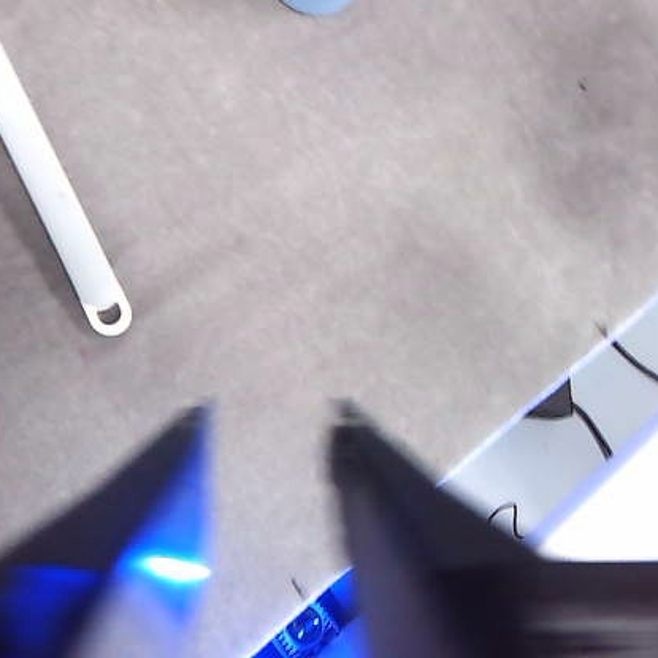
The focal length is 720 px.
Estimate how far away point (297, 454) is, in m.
0.34
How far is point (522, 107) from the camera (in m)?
0.44
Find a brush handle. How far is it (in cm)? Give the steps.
Pixel: (91, 273)
Opposite edges: (24, 183), (60, 166)
Apparent span = sqrt((60 - 24)^2 + (183 - 166)^2) = 40 px
Physical span: about 1.8 cm
Depth = focal length * physical span / apparent span = 720 * 1.8 / 40 = 32.4 cm
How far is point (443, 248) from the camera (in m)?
0.40
